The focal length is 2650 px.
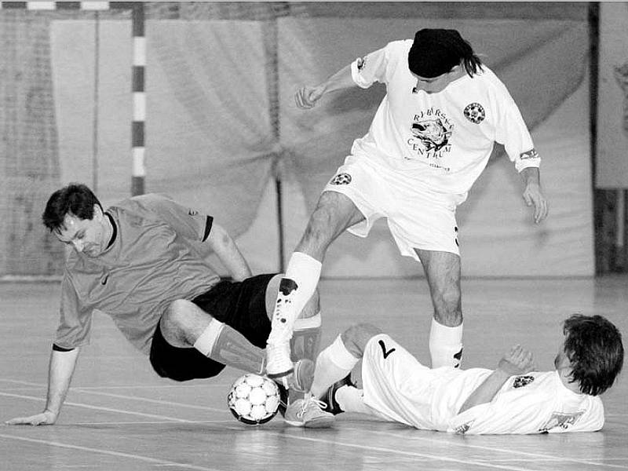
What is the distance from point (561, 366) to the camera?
10820 mm

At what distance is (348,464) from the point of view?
9.66m

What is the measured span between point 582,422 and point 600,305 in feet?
41.7

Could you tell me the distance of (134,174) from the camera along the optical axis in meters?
29.0

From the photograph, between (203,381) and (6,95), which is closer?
(203,381)

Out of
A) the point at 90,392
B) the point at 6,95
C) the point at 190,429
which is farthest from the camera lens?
the point at 6,95

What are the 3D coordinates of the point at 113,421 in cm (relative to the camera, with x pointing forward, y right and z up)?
(1189, -90, -83)

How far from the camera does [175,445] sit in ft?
34.1

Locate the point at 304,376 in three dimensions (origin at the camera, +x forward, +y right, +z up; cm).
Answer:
(1163, -4, -62)

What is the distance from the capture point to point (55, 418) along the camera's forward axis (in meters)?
11.5

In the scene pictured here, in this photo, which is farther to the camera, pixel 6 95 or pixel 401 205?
pixel 6 95

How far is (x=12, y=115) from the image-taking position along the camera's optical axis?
28.5 m

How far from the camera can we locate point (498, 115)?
42.1 feet

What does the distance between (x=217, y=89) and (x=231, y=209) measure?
1.33 m

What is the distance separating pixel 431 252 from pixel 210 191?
1646cm

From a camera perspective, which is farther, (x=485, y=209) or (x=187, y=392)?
(x=485, y=209)

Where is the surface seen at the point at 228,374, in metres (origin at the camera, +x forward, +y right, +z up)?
(15.45, -0.50, -0.81)

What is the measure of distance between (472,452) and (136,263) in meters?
2.43

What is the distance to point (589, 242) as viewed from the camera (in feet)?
102

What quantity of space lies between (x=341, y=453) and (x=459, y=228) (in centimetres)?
2009

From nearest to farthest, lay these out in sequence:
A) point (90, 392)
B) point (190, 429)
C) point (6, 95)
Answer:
1. point (190, 429)
2. point (90, 392)
3. point (6, 95)

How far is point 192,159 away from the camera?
2931cm

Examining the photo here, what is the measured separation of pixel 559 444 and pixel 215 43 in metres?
18.8
